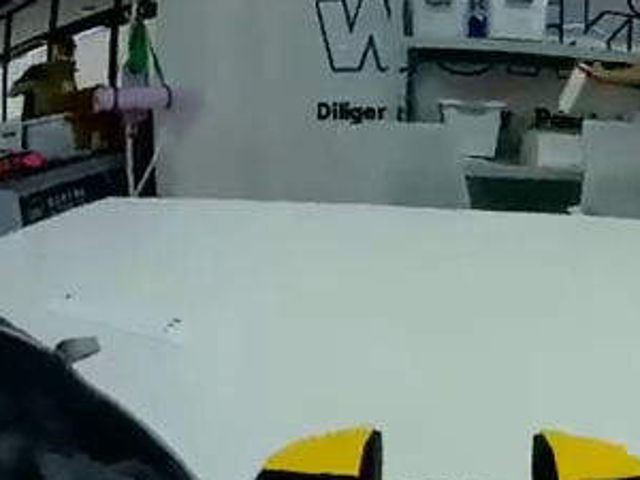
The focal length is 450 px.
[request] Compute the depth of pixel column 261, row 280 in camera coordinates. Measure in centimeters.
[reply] 61.4 cm.
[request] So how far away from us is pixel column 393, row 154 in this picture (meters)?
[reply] 1.438 m.
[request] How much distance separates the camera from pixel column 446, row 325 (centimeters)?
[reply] 46.0 cm.
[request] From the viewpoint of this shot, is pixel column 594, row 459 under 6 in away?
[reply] Yep.
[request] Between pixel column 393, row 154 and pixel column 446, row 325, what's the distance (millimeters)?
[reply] 1051 mm.
